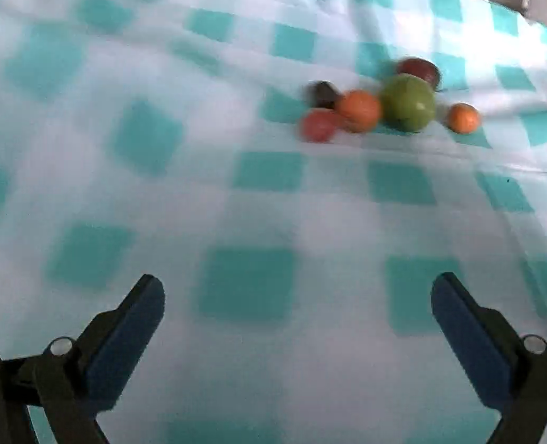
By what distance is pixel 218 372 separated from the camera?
0.159 meters

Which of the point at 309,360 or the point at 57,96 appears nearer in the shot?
the point at 309,360

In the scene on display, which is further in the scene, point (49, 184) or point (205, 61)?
point (205, 61)

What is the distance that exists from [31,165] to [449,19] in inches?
20.93

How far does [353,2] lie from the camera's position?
360mm

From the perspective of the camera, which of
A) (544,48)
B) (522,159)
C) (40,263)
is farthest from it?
(544,48)

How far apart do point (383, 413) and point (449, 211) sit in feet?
0.589

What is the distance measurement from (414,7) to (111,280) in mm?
482

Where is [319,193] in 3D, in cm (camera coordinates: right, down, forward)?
(3.7, -2.3, 26.2)

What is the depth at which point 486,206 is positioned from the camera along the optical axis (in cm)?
25.3

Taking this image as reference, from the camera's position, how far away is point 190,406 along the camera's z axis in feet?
0.474

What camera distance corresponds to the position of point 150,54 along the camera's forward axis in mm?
257

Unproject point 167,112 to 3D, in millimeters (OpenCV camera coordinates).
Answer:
(-98, -96, 272)

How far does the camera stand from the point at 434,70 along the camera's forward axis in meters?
0.345

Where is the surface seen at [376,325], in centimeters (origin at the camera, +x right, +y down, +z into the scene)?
(6.0, 6.3, 17.9)

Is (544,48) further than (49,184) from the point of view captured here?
Yes

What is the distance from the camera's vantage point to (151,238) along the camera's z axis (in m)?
0.224

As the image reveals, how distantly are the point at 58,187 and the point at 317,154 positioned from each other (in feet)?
0.767

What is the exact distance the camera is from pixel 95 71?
0.716ft

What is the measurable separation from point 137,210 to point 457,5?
0.497 metres

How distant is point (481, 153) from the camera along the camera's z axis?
316 millimetres

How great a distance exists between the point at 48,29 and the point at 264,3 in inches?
11.51

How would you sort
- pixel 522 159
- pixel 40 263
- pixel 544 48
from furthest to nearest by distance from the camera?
pixel 544 48 > pixel 522 159 > pixel 40 263
